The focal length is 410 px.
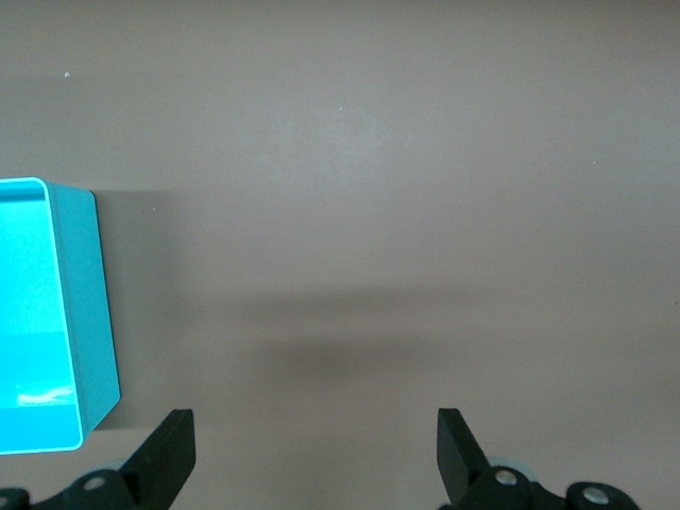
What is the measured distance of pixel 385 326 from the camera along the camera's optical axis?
575 mm

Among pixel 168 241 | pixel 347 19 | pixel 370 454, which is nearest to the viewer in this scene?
pixel 347 19

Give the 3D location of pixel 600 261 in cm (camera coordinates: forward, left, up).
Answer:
(56.2, -35.4, -0.3)

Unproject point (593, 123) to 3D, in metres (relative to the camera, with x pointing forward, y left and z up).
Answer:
(0.537, -0.329, 0.179)

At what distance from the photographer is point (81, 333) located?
497 millimetres

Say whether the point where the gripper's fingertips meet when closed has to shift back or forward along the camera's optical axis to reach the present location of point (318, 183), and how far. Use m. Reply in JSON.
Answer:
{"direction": "forward", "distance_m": 0.384}

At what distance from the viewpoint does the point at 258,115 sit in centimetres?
53.6

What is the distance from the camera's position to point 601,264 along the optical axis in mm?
562

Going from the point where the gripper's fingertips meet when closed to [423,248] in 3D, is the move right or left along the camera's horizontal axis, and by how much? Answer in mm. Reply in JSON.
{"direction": "right", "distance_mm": 119}

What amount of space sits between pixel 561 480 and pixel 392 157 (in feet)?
1.757

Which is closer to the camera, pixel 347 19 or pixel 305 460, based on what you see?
pixel 347 19

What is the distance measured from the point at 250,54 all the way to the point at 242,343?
0.386m

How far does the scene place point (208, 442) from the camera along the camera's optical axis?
60.0cm

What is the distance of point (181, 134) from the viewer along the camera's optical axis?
0.539 m

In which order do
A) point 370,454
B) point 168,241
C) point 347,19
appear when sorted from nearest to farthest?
point 347,19
point 168,241
point 370,454

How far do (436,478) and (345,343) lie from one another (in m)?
0.249

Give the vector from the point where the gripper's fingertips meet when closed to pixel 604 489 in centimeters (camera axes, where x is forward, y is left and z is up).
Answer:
(-6.9, -7.1, 0.9)

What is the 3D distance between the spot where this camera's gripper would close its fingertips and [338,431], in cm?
47.1

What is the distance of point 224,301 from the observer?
570mm

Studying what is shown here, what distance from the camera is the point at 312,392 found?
1.930ft

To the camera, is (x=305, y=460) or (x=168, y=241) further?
(x=305, y=460)

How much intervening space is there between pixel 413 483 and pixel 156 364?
0.414 meters

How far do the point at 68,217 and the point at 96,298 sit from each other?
0.373 feet

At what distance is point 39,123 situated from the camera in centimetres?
53.7

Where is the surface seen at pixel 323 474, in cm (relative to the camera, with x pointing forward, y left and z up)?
(60.6, 2.9, -31.8)

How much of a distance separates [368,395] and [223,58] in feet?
1.625
